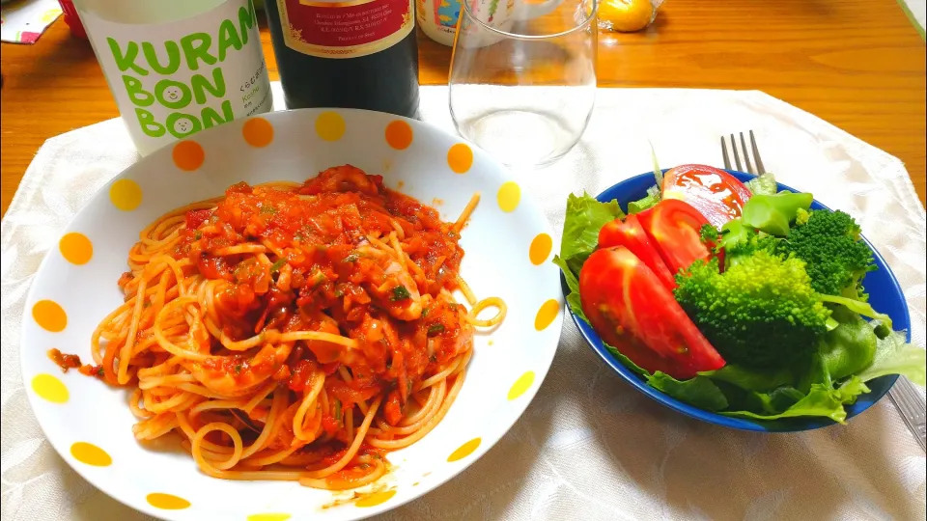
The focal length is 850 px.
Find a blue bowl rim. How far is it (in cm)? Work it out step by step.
Pixel: (711, 415)
Edge pixels: (577, 328), (896, 374)
Span in pixels = sqrt((896 - 577)^2 + (374 - 328)^2) = 322 px
Real span: about 11.9 cm
Depth = focal length * real span / span in pixels = 850 * 11.9 / 322 = 31.4 cm
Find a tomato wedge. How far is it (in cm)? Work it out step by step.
Pixel: (641, 315)
Edge pixels: (587, 261), (711, 370)
Span in pixels = sqrt((711 - 587)^2 + (370 - 261)^2) = 165 px
Real span: about 6.2 cm
Depth = focal length * real span / span in pixels = 850 * 6.2 / 165 = 31.9 cm
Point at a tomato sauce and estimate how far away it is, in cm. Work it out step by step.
Pixel: (333, 282)
Edge pixels: (185, 215), (469, 342)
Span in pixels = sqrt((469 - 185)^2 + (342 - 215)^2) = 311 px
Real span: about 13.1 cm
Depth = focal length * real span / span in pixels = 850 * 13.1 / 311 = 35.8 cm
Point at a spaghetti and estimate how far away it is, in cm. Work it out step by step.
Pixel: (293, 328)
Edge pixels: (81, 369), (498, 299)
Span in pixels = sqrt((498 - 81)^2 + (369 - 299)^2) = 423 px
Real span: about 17.4 cm
Depth = focal length * real span / span in pixels = 850 * 17.4 / 423 = 35.0 cm
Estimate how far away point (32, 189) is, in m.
0.442
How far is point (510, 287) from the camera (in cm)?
38.7
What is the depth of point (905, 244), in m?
0.433
